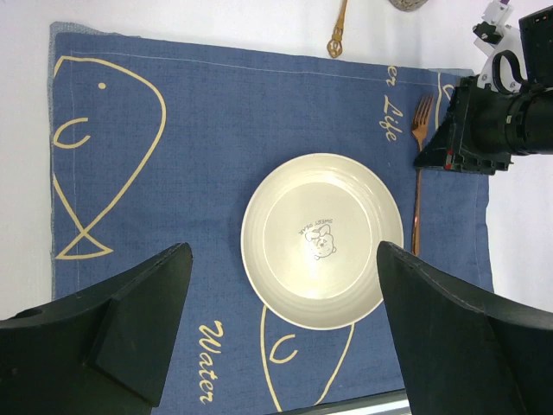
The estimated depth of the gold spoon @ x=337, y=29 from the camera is 0.426 meters.
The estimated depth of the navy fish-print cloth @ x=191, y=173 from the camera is 0.366 meters.
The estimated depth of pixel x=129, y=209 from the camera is 0.347 meters.
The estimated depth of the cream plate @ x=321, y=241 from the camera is 0.402 meters.
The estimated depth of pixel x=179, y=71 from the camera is 0.365 meters.
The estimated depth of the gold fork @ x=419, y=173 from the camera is 0.447 meters.
